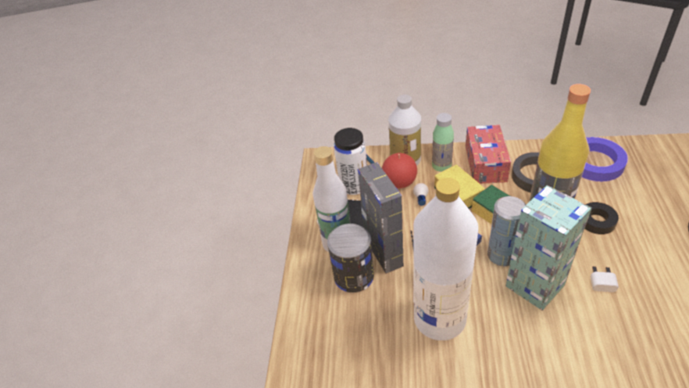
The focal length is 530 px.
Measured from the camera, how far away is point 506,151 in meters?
1.081

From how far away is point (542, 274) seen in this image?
82.7cm

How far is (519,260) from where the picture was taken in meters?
0.851

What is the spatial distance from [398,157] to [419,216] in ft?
1.212

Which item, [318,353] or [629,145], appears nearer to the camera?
[318,353]

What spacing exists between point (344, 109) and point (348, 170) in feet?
4.632

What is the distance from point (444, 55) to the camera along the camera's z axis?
2670 millimetres

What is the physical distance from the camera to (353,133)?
104.2cm

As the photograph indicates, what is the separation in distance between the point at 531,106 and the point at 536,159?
1300mm

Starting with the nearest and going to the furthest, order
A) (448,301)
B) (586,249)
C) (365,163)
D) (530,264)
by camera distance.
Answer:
(448,301), (530,264), (586,249), (365,163)

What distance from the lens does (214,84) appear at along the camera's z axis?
8.823ft

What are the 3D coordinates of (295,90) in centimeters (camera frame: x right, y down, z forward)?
(-23.9, -50.7, 257.8)

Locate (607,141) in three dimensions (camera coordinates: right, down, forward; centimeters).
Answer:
(56.2, -11.1, 112.2)

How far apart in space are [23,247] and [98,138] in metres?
0.652

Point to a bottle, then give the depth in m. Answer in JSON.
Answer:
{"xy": [564, 149], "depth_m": 0.853}

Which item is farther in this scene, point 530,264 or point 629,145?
point 629,145

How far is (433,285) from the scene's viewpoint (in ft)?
2.486

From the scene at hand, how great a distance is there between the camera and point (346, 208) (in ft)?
3.096

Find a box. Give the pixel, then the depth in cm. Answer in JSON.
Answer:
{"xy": [546, 246], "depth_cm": 78.4}
